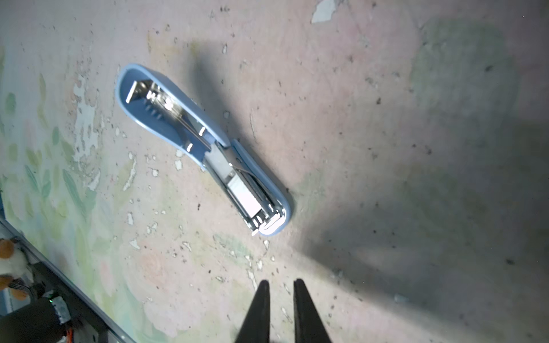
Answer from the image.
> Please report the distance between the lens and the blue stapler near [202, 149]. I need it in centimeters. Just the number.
11.4
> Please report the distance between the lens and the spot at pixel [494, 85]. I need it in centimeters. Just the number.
7.2
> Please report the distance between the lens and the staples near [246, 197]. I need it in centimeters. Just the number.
11.1
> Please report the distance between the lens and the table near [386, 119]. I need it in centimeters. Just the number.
8.8
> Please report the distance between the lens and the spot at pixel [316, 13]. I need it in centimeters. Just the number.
9.4
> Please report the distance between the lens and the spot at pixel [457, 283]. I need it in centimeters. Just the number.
8.6
